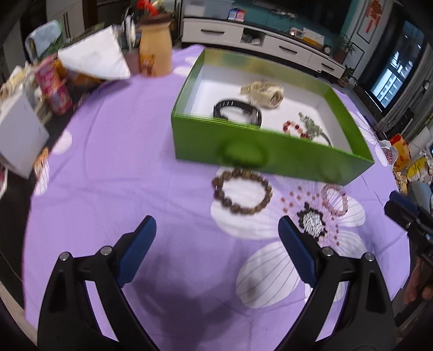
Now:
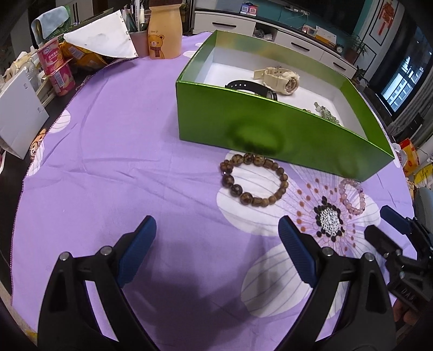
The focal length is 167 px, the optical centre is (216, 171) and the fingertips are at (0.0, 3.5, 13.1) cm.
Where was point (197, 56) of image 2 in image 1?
[188, 83]
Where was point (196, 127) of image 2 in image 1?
[190, 148]
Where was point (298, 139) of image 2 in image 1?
[279, 155]
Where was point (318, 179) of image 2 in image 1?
[301, 187]
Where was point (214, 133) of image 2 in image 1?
[206, 153]
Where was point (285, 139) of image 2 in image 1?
[268, 156]
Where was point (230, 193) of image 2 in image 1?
[221, 205]
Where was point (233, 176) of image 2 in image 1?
[223, 191]
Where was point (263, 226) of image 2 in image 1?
[251, 231]
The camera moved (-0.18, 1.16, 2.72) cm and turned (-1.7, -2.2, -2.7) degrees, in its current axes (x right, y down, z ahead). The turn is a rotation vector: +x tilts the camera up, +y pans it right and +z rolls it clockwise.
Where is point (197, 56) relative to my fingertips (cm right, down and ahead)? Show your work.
Match in image 1: (188, 83)
Lens distortion: too large to triangulate
Estimated depth ≈ 14.7 cm
Right of the camera ≈ -2.0 cm
Down from the camera ≈ -12.3 cm
From the fingertips = (right, down, depth) - fingertips = (-2.0, -12.3, 14.7) - (0.0, 3.5, 13.1) = (-2.0, -15.8, 1.6) cm
Between the fingers? no
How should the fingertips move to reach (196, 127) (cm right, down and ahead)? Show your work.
Match in image 1: (190, 148)
Lens distortion: too large to triangulate
Estimated depth ≈ 15.3 cm
Right of the camera ≈ -1.9 cm
Down from the camera ≈ -4.2 cm
From the fingertips = (right, down, depth) - fingertips = (-1.9, -4.2, 15.3) - (0.0, 3.5, 13.1) = (-1.9, -7.7, 2.2) cm
Between the fingers? no
